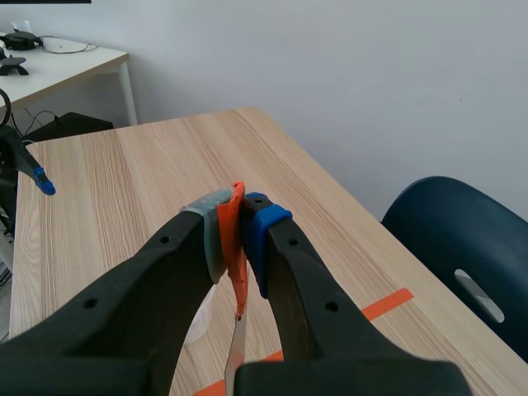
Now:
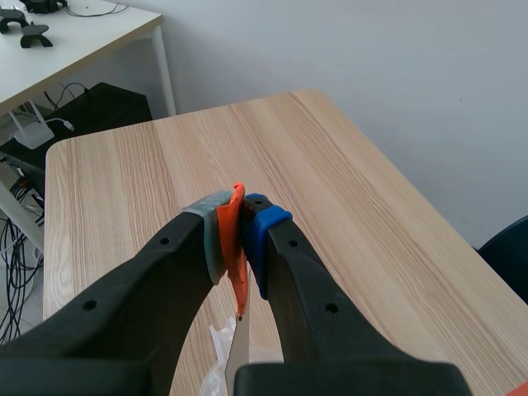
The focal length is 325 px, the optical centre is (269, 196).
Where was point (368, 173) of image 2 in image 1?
[291, 164]
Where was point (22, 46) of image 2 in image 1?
[0, 74]
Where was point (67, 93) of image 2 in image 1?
[36, 123]
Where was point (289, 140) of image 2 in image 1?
[230, 143]
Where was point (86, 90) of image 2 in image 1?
[56, 118]
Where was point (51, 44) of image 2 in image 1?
[27, 73]
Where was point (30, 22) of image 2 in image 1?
[8, 56]
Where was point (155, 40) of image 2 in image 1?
[122, 74]
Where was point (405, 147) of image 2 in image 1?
[338, 160]
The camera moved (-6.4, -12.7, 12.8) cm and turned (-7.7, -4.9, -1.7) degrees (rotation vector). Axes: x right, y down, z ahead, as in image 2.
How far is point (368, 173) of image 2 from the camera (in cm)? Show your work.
In image 1: (291, 164)
Lens distortion: small
Corrected for the turn = (291, 164) rotated by (7.7, 4.9, 1.7) degrees = (322, 120)
Disparity in y = 120 - 173 = -53 px
Pixels from centre = 120 - 196 = -76 px
Depth = (focal length * move down - pixels from centre * move ahead) / disparity = (325 * (-12.7) - (-76) * 12.8) / (-53) = (-4127.5 - (-972.8)) / (-53) = -3154.7 / (-53) = 59.5 cm
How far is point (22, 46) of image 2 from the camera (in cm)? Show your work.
In image 1: (0, 74)
Lens distortion: small
Corrected for the turn = (0, 74) rotated by (7.7, 4.9, 1.7) degrees = (34, 24)
Disparity in y = 24 - 46 = -22 px
Pixels from centre = 24 - 196 = -172 px
Depth = (focal length * move down - pixels from centre * move ahead) / disparity = (325 * (-12.7) - (-172) * 12.8) / (-22) = (-4127.5 - (-2201.6)) / (-22) = -1925.9 / (-22) = 87.5 cm
